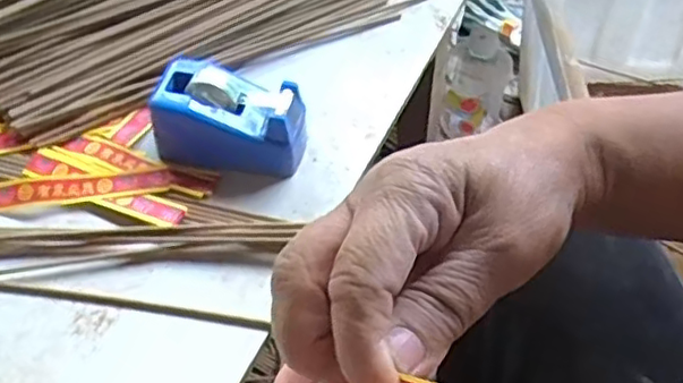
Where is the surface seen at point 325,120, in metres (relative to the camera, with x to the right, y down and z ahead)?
(-0.012, -0.053, 0.528)

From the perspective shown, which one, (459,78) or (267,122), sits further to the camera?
(459,78)

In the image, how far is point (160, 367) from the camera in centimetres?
40.5

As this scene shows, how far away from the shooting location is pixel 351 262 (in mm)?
202

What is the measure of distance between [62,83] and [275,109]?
0.16 meters

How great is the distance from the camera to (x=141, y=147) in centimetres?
50.1

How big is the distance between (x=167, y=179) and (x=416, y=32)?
9.78 inches

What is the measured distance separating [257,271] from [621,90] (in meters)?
0.88

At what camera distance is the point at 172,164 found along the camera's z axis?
493mm

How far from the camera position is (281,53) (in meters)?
0.56

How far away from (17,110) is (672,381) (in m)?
0.46

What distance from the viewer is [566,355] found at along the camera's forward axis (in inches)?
16.94

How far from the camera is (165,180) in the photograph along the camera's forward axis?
0.48 meters

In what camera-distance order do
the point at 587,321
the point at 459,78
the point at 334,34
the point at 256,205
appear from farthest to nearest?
1. the point at 459,78
2. the point at 334,34
3. the point at 256,205
4. the point at 587,321

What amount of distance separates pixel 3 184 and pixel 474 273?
0.37 metres

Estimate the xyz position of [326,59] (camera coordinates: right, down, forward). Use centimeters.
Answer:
(-1.2, -10.6, 56.6)

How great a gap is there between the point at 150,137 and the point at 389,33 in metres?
0.22

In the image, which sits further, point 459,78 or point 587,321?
point 459,78

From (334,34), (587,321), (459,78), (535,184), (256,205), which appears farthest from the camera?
(459,78)

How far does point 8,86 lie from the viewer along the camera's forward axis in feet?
1.62

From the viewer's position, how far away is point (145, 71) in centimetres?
53.2

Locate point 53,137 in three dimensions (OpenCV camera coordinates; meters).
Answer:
(-0.202, -0.038, 0.499)
